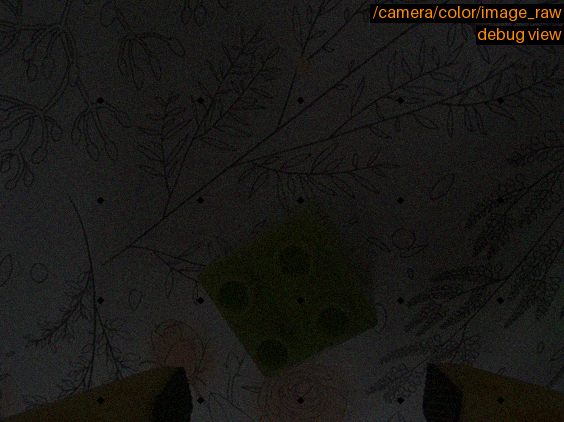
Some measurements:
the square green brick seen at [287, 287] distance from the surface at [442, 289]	0.04 metres
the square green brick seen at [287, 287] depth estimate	0.10 metres
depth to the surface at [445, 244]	0.11 metres
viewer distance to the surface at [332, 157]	0.11 metres
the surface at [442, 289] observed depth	0.11 metres
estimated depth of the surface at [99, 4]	0.11 metres
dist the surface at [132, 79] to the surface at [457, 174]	0.09 metres
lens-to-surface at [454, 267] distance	0.11 metres
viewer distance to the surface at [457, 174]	0.11 metres
